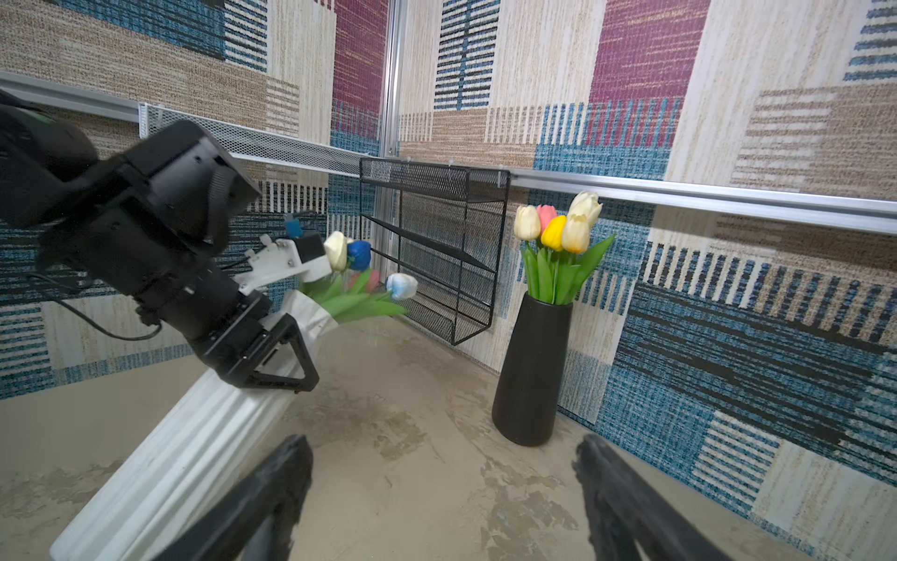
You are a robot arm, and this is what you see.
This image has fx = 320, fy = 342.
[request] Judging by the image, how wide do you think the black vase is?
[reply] Roughly 0.085 m.
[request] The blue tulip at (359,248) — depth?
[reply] Estimated at 0.383 m.
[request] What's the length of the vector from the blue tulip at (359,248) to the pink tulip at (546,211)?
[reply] I'd say 0.257 m.
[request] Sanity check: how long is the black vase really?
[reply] I'd guess 0.209 m.
